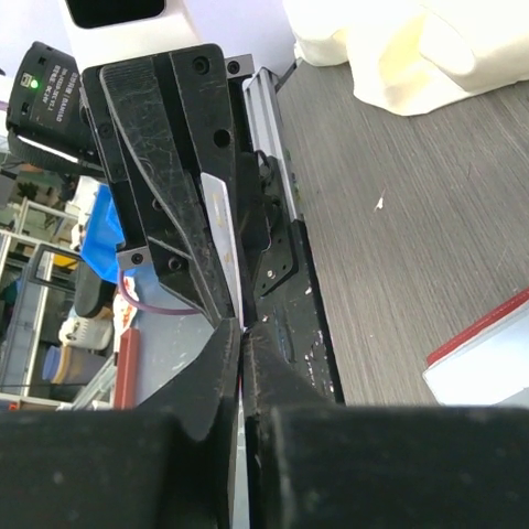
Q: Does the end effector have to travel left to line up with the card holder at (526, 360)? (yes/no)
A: no
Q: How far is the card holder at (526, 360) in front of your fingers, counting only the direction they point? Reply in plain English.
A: 0.059 meters in the pointing direction.
